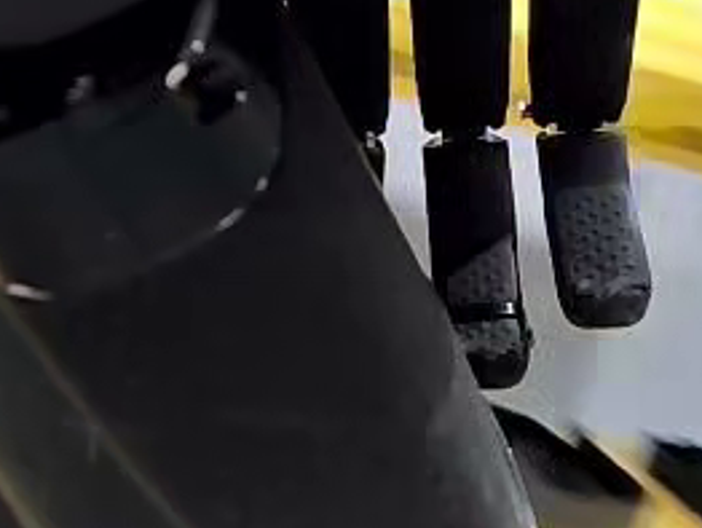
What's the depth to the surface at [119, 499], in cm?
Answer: 8.2cm
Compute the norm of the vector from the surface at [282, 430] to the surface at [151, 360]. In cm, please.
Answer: 1.3cm
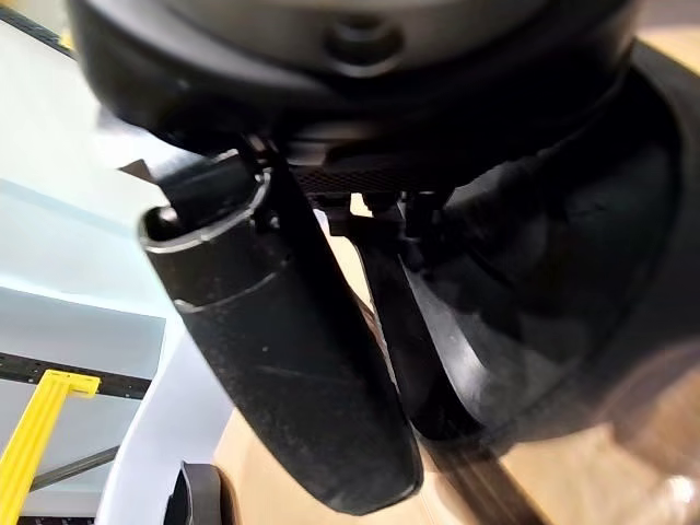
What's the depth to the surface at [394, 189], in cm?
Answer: 8.2cm
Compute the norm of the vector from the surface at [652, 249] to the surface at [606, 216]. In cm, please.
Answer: 1.9cm
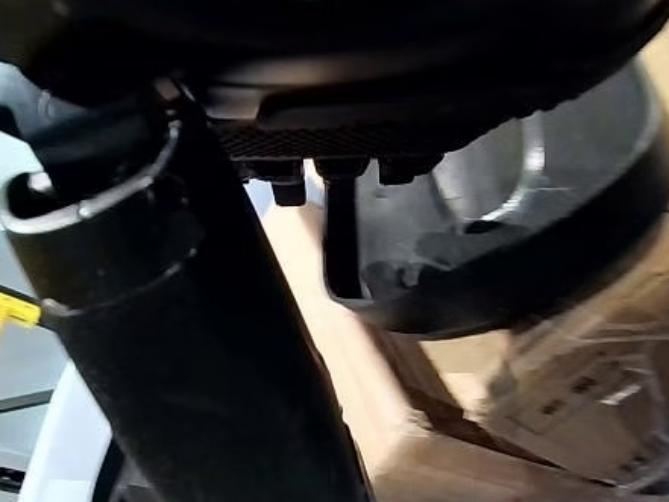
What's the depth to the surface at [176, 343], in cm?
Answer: 5.7cm
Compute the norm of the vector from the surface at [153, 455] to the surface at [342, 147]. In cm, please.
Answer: 5.4cm
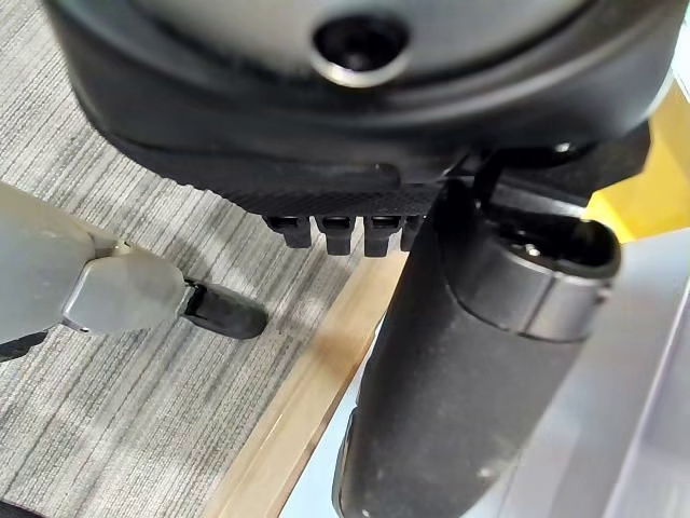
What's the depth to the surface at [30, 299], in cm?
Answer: 17.4cm
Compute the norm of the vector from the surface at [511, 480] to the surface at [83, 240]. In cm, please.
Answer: 27.7cm
